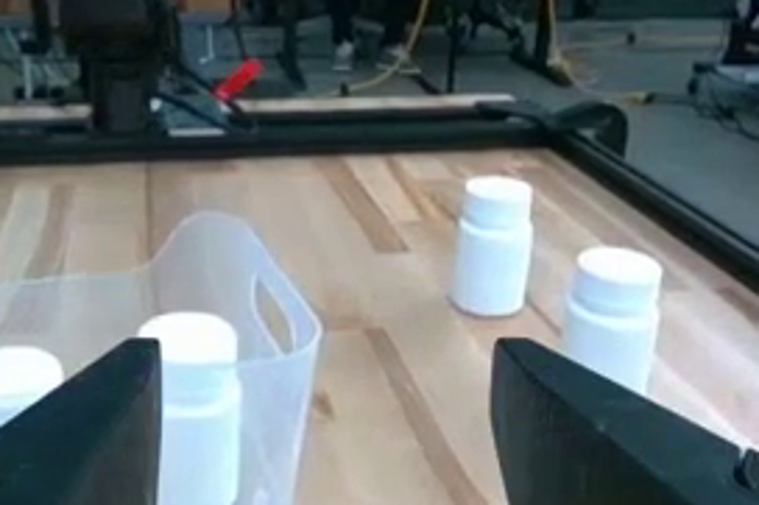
Sorting the image centre and the round cap seen at x=615, y=288 by x descending, which comes first, the object or the centre? Format: JSON
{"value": "the object"}
If you extend the line from the bottle seen at x=492, y=274 through the round cap seen at x=615, y=288 beyond the round cap seen at x=615, y=288, does it keep heading right or left horizontally? Format: JSON
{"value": "right"}
